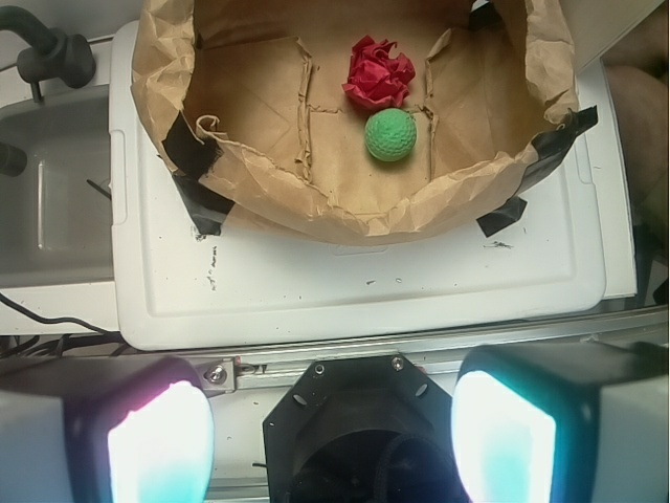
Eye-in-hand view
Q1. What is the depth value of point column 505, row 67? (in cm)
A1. It's roughly 26.9 cm from the lens.

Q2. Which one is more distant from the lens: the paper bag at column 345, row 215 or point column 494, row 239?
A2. The farther one is point column 494, row 239.

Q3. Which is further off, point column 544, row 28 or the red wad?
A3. The red wad is further away.

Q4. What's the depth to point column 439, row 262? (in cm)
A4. Close to 28.0 cm.

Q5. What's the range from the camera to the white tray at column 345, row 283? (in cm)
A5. The camera is 28.0 cm from the white tray at column 345, row 283.

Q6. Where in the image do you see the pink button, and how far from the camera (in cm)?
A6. There isn't a pink button in this view.

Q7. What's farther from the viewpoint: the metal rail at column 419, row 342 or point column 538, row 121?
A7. Farther: the metal rail at column 419, row 342

